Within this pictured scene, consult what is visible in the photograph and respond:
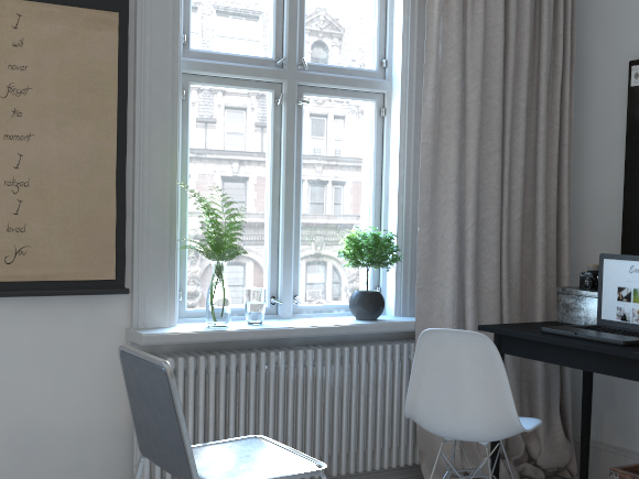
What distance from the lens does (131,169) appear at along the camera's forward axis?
147 inches

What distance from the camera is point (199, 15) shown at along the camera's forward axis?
13.0ft

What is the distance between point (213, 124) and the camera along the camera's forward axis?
4020 millimetres

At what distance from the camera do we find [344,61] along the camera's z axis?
4.32 m

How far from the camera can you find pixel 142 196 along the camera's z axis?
12.2 ft

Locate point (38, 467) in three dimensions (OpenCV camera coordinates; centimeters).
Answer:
(-103, 84, 359)

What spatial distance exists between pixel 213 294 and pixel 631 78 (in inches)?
81.0

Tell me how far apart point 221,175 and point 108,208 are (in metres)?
0.57

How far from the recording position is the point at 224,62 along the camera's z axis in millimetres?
3984

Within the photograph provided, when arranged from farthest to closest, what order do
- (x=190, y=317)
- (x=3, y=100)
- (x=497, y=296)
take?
1. (x=497, y=296)
2. (x=190, y=317)
3. (x=3, y=100)

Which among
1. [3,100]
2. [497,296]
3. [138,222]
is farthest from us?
[497,296]

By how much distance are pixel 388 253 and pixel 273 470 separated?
1.48m

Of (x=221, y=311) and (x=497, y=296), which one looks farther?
(x=497, y=296)

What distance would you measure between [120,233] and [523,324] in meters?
1.71

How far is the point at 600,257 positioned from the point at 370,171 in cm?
109

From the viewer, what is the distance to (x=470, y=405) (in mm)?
3375

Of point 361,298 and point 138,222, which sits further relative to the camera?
point 361,298

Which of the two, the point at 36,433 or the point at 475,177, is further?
the point at 475,177

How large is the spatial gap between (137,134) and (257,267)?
2.61ft

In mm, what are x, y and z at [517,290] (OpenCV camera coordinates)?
(889, 228, 4365)

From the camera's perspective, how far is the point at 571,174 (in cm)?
451

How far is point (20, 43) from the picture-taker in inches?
136

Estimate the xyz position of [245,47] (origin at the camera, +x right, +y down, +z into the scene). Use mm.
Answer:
(-307, -793, 4080)
